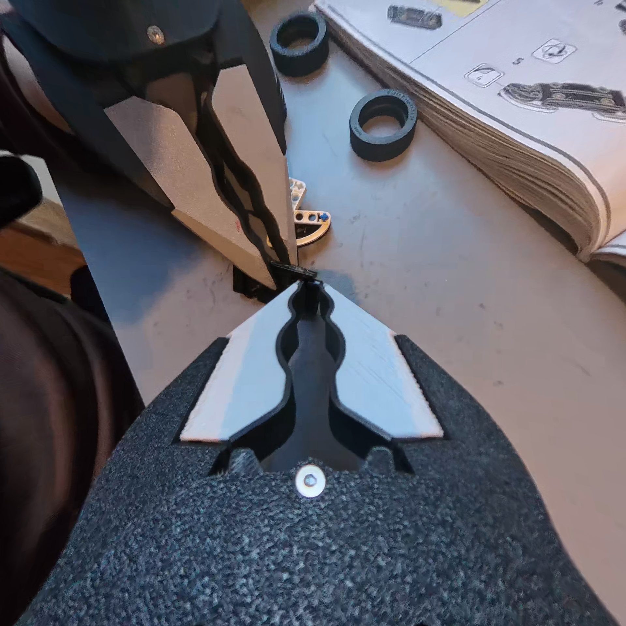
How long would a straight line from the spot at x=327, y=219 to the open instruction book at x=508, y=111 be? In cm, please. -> 11.1 centimeters
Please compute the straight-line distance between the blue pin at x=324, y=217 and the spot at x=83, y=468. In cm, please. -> 25.0 centimeters
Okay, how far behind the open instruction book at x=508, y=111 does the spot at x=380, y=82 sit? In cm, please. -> 4.8 centimeters
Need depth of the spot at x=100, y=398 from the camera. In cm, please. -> 22.3 centimeters
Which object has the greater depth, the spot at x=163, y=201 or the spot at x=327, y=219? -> the spot at x=327, y=219
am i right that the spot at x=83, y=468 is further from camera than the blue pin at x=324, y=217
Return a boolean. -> true
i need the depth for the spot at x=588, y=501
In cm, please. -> 12.7 centimeters
